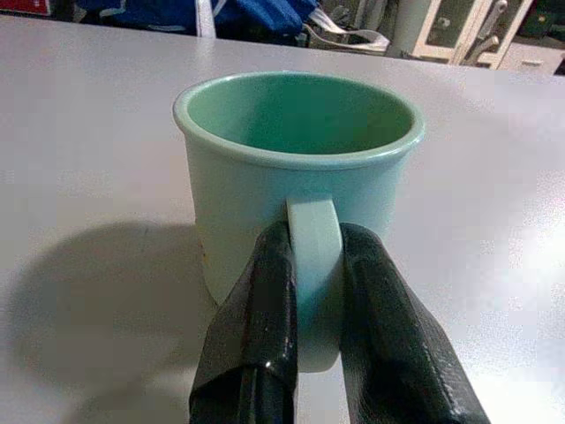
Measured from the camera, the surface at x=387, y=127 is 0.144 m away.
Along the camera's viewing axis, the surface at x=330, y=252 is 0.079 m out.
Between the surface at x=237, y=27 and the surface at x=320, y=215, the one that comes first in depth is the surface at x=320, y=215.
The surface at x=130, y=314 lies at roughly 0.137 m from the camera.
